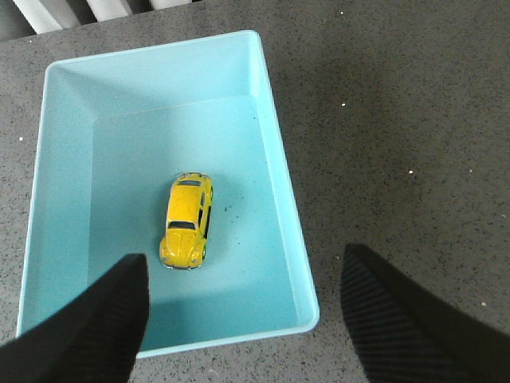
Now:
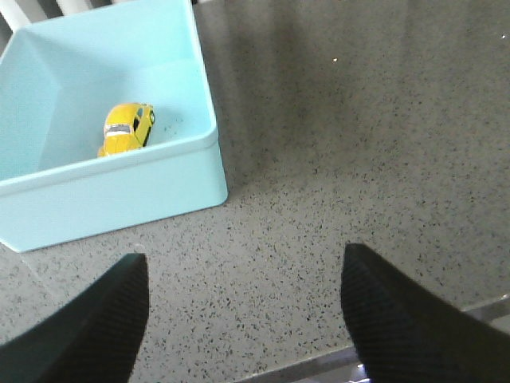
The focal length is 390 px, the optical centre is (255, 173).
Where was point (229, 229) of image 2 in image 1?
[303, 364]
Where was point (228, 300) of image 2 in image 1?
out of view
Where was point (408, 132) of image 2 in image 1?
[489, 257]
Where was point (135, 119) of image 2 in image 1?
[199, 211]
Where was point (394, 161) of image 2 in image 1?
[473, 297]
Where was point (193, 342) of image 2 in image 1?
out of view
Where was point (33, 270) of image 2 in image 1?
out of view
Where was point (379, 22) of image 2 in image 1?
[466, 74]
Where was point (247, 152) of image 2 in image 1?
[317, 256]
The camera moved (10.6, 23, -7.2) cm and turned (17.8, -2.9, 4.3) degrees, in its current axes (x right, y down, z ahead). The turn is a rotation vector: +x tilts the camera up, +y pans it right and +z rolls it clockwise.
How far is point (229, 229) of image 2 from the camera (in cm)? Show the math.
Match in image 1: (303, 364)
Lens distortion: small
Without the rotation = (303, 364) rotated by (-17.8, 2.9, -4.3) degrees = (361, 545)
Shift in y = 545 - 229 = 316 px
Pixels from centre = 545 - 173 = 372 px
Depth = (focal length × move down - pixels from centre × move ahead) / shift = (390 × 23 - 372 × (-7.2)) / 316 = (8970 - (-2678.4)) / 316 = 11648.4 / 316 = 36.9 cm
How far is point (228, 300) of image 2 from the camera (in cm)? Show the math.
Match in image 1: out of view, so can't triangulate
Estimated depth ≈ 32.5 cm
